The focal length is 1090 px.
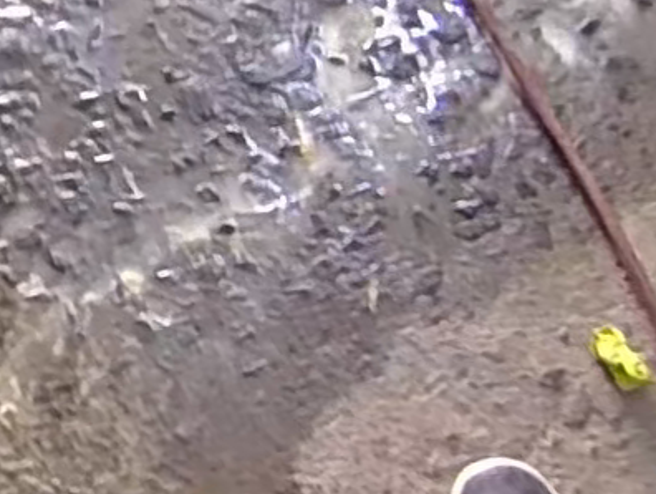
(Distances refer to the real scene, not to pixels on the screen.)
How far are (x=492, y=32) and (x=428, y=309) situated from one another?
29.4 cm

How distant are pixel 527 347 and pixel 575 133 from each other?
23.5 centimetres

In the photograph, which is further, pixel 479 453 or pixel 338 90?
pixel 338 90

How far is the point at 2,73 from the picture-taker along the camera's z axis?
1019 millimetres

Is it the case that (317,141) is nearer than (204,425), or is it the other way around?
(204,425)

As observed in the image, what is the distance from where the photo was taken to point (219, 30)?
105.5 centimetres

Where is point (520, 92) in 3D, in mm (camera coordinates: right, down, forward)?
(186, -149, 1074)

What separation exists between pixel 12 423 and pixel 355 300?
314 millimetres

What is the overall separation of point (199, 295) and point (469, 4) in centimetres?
40.0

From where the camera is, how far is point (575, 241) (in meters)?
1.010

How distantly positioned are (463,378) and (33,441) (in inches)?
14.55

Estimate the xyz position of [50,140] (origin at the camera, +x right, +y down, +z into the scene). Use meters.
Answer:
(-0.257, -0.099, 0.997)

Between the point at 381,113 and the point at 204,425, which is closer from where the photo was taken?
the point at 204,425

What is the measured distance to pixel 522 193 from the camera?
102.5 centimetres

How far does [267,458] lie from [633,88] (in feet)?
1.678

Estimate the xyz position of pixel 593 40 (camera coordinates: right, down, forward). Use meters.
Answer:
(0.263, -0.205, 1.112)

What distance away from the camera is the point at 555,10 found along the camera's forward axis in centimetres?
112.4

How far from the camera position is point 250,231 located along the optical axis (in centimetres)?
98.1

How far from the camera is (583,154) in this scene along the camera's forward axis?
3.471ft

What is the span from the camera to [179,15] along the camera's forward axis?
1056mm

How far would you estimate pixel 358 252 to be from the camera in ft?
3.239
